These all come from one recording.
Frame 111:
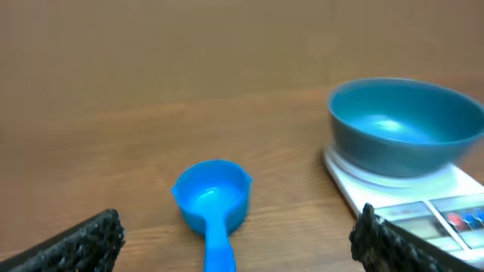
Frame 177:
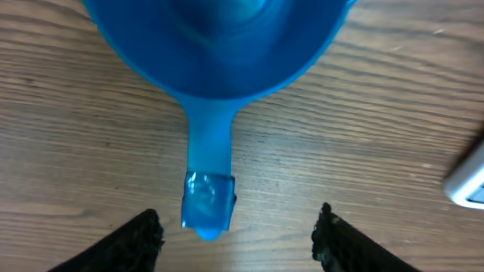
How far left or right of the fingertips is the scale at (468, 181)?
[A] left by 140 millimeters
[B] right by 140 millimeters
[B] right by 140 millimeters
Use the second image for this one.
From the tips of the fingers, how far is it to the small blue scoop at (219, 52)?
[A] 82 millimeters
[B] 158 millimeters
[A] 82 millimeters
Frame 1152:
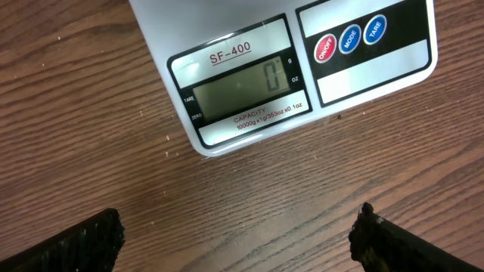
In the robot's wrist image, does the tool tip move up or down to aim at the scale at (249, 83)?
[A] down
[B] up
[B] up
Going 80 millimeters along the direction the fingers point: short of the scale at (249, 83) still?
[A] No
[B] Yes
[A] No
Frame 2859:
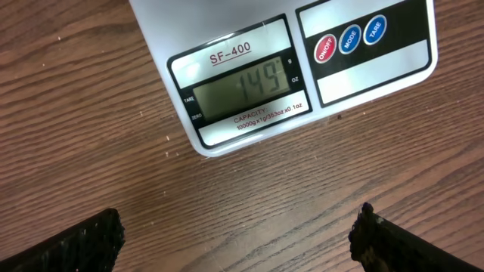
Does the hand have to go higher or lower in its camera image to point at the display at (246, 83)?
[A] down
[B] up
[B] up
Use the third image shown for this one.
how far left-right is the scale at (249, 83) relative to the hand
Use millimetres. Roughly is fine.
Right by 5 millimeters
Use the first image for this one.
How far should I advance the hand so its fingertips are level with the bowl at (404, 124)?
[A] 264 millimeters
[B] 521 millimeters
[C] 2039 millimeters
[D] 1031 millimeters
[A] 264 millimeters
